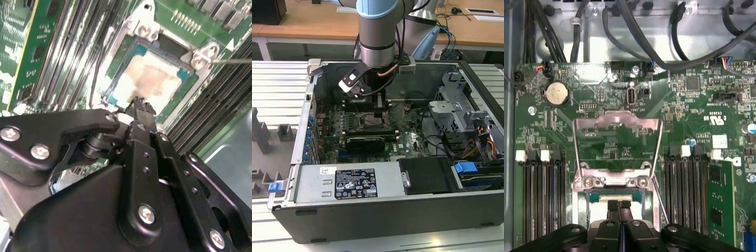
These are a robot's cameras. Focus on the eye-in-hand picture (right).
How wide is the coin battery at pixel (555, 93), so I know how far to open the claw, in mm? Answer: 24 millimeters or so.
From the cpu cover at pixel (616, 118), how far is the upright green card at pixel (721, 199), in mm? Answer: Best guess: 104 millimeters.
